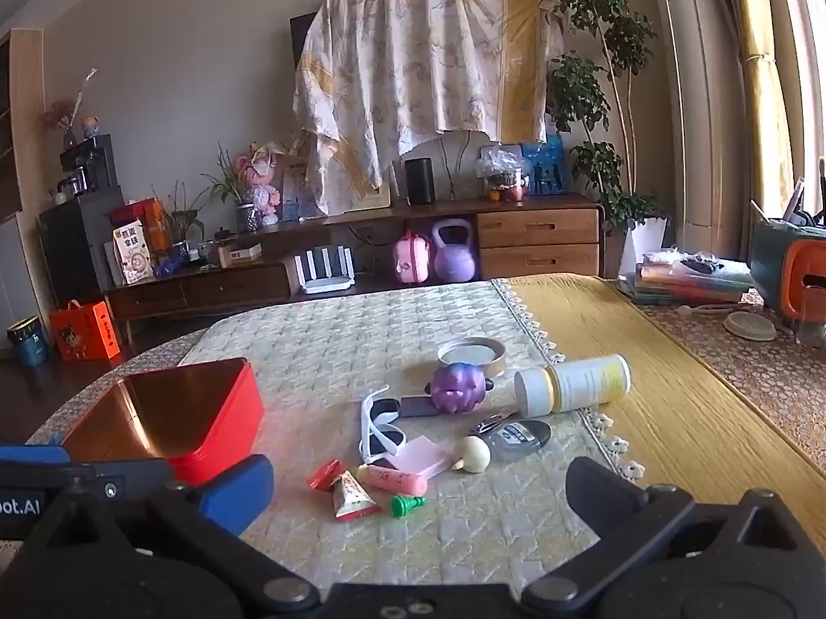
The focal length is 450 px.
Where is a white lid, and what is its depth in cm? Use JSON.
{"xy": [530, 384], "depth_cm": 38.9}
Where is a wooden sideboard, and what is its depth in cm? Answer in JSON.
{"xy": [544, 234], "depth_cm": 172.2}
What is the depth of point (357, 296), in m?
0.79
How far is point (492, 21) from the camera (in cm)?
156.6
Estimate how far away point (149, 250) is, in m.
2.15
